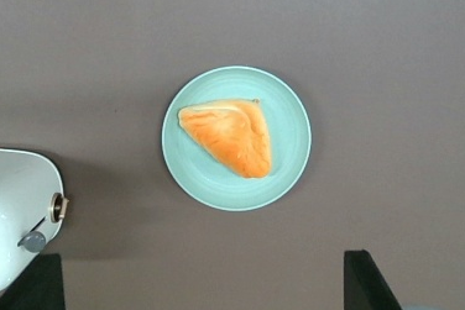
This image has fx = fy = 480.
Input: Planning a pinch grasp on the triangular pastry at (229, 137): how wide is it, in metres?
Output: Looks like 0.103 metres.
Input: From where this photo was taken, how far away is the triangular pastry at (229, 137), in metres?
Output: It's 0.617 metres away.
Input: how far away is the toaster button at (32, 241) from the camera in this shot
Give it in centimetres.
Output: Looks like 52.8 centimetres.
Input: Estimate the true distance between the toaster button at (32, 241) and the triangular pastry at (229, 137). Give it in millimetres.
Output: Close to 258 millimetres.
